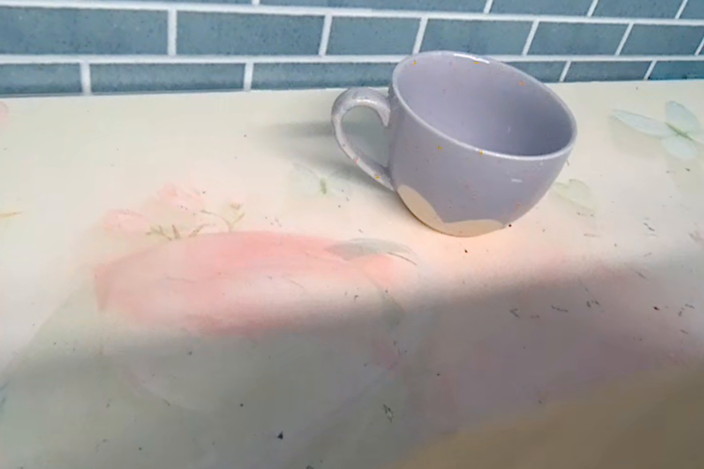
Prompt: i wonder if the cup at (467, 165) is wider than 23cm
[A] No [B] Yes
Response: [A]

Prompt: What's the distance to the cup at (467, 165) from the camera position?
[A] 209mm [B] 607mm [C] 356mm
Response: [C]

